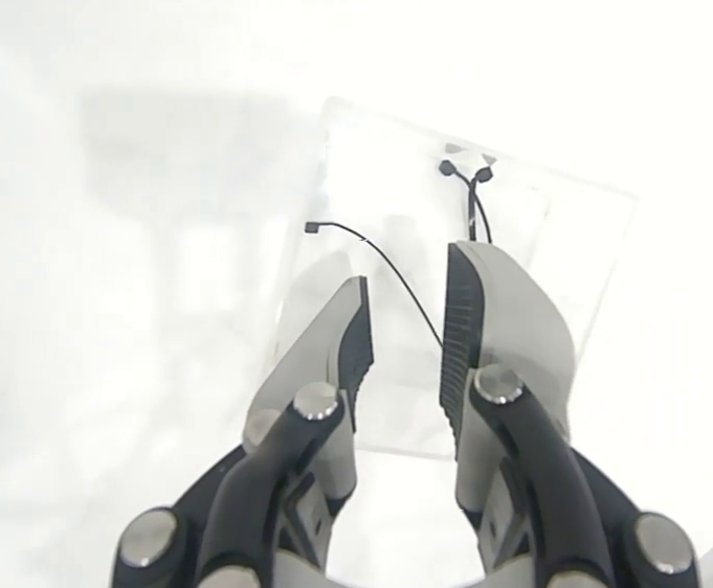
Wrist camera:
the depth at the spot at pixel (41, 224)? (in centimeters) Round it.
The spot at pixel (41, 224) appears at a camera distance of 15 centimeters.
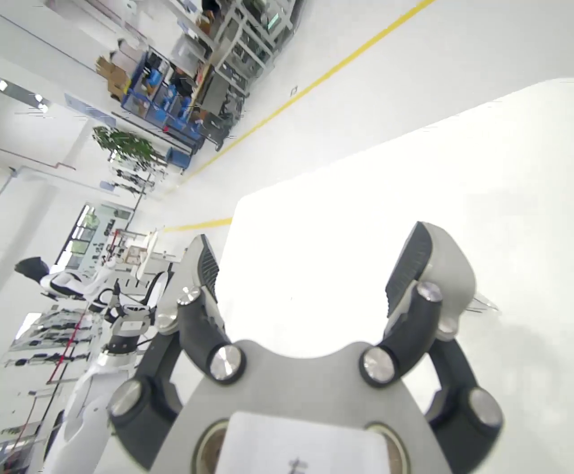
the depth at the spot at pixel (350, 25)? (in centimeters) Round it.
The spot at pixel (350, 25) appears at a camera distance of 205 centimeters.
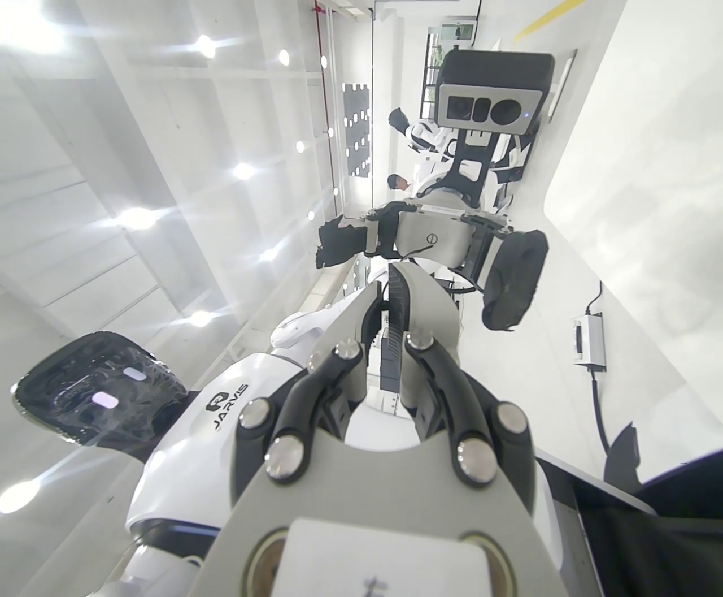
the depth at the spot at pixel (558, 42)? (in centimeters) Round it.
The spot at pixel (558, 42) appears at a camera distance of 231 centimeters.
